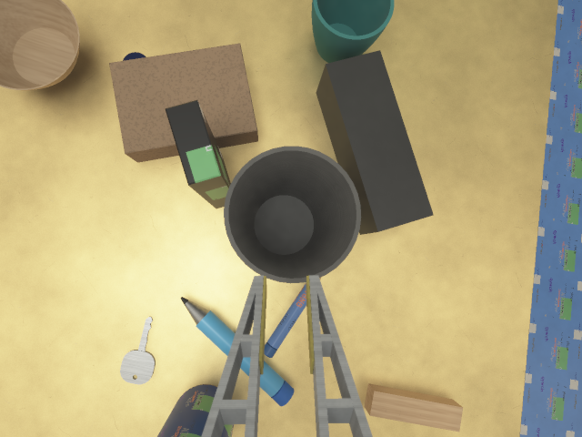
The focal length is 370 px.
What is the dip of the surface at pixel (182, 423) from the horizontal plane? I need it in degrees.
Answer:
about 90 degrees
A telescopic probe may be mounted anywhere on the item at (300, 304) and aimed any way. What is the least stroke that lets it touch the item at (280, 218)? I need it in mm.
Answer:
about 20 millimetres
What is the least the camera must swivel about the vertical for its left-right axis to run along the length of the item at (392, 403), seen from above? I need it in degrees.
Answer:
about 11 degrees
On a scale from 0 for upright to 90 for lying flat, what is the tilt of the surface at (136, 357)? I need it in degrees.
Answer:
about 90 degrees
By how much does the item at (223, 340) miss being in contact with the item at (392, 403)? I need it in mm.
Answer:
about 67 millimetres
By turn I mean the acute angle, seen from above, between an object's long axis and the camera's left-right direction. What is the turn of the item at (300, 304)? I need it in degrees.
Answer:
about 56 degrees
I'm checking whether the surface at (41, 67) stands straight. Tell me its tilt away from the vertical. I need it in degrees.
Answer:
about 90 degrees
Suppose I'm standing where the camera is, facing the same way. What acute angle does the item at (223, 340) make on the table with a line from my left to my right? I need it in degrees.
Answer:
about 43 degrees
